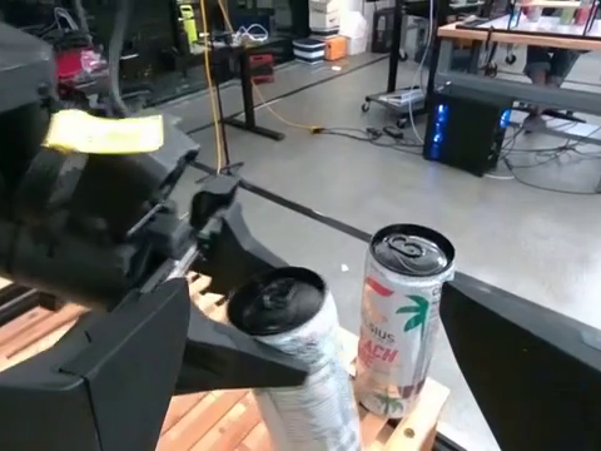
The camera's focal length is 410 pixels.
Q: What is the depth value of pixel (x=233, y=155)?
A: Pixel (x=233, y=155) sits about 308.8 cm away.
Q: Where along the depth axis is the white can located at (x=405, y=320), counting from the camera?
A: 26.3 cm or so.
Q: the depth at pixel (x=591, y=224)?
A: I'd say 226.9 cm.
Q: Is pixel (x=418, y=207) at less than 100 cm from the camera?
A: No.
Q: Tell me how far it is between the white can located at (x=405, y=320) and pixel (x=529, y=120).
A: Looks like 321.5 cm.
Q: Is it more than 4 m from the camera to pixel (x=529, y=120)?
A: No.
